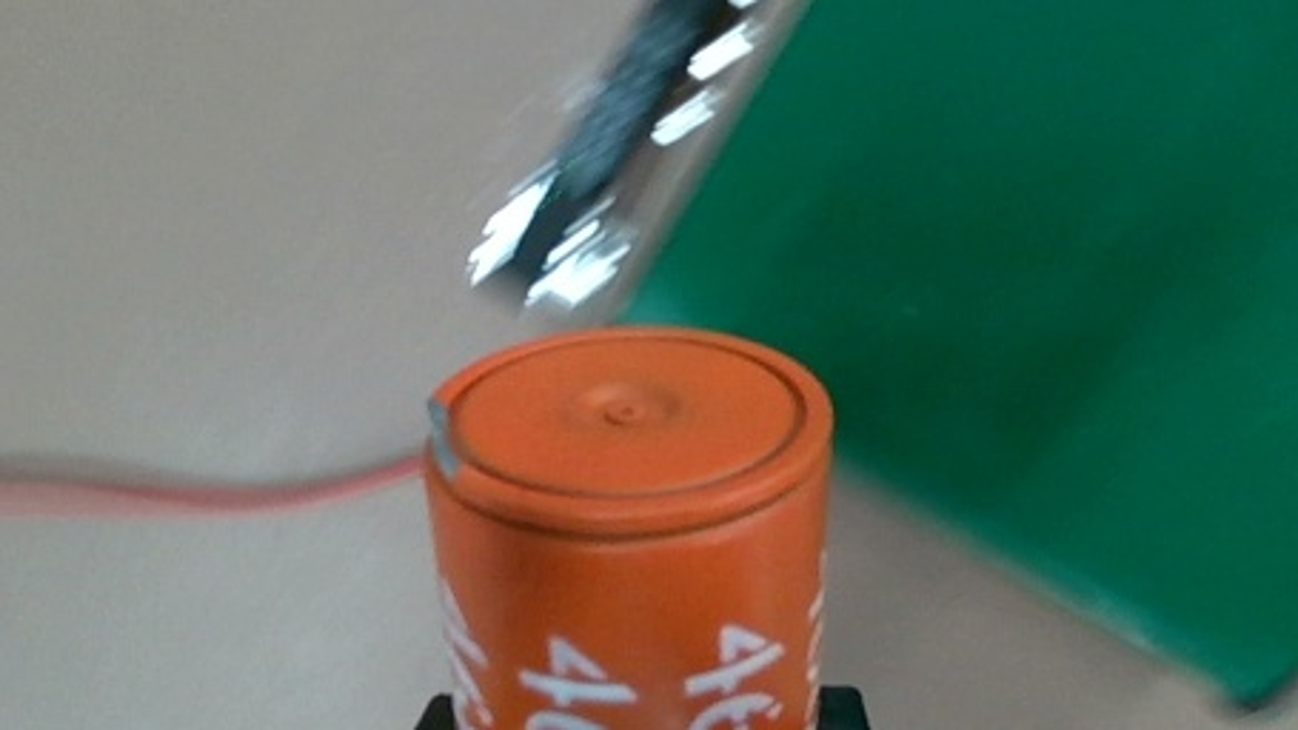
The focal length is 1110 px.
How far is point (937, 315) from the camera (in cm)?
20.3
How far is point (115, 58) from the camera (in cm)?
27.2
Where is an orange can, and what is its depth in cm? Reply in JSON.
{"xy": [629, 477], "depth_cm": 10.8}
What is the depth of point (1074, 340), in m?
0.20
